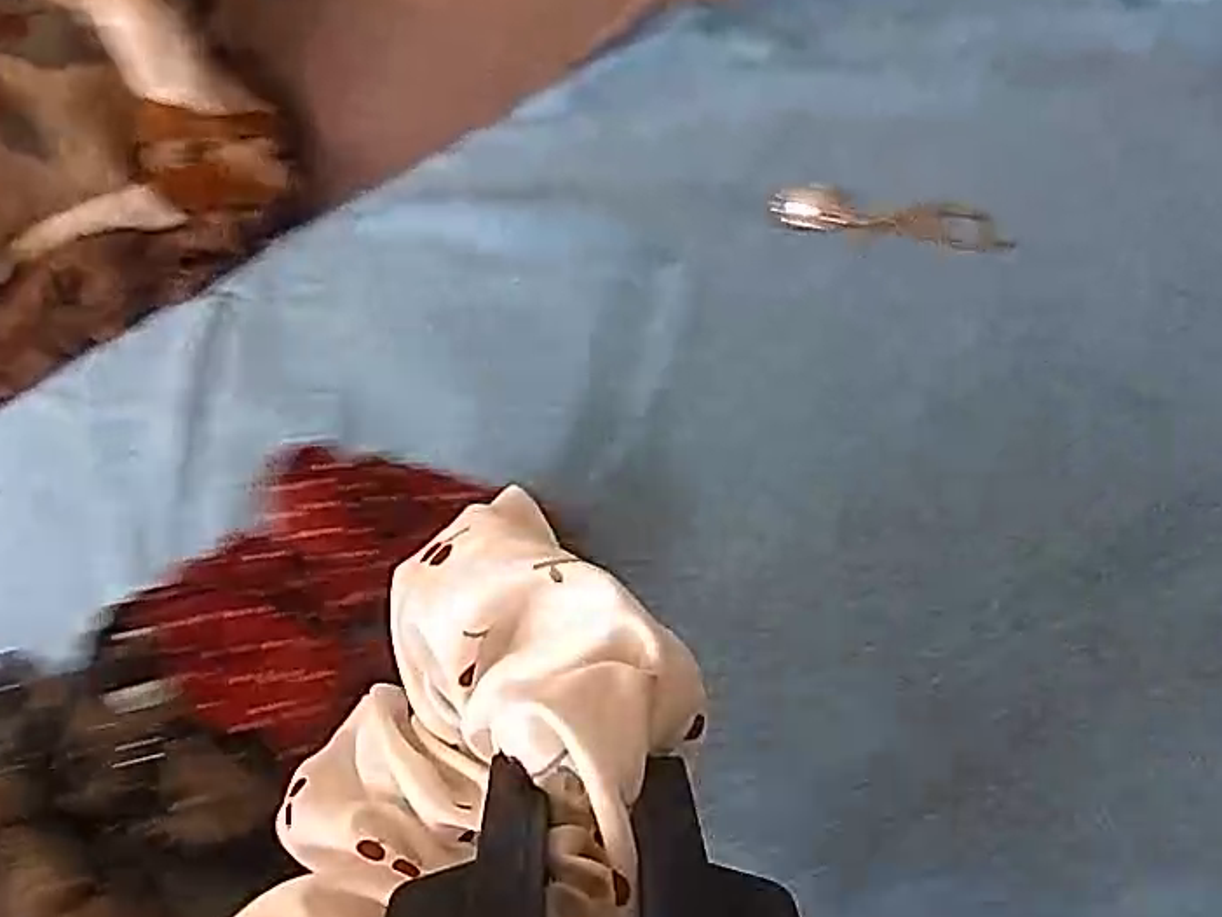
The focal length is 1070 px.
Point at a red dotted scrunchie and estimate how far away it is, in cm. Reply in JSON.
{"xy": [278, 602], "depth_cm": 23.0}
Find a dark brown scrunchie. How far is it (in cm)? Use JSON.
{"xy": [86, 820], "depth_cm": 20.6}
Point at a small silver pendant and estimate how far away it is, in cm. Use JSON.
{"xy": [879, 213], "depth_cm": 32.5}
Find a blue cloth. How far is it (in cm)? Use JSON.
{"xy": [1114, 558], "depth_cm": 20.3}
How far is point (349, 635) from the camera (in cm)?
22.5
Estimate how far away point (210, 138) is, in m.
0.516
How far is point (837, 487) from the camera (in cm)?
25.1
